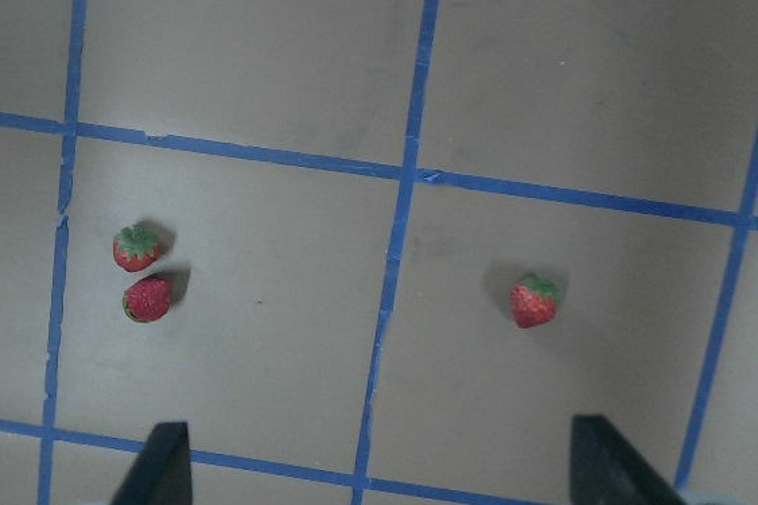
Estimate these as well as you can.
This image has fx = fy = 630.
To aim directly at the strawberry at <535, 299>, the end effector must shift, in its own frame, down.
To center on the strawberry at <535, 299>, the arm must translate right.
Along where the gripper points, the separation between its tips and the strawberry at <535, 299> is 26.2 centimeters.
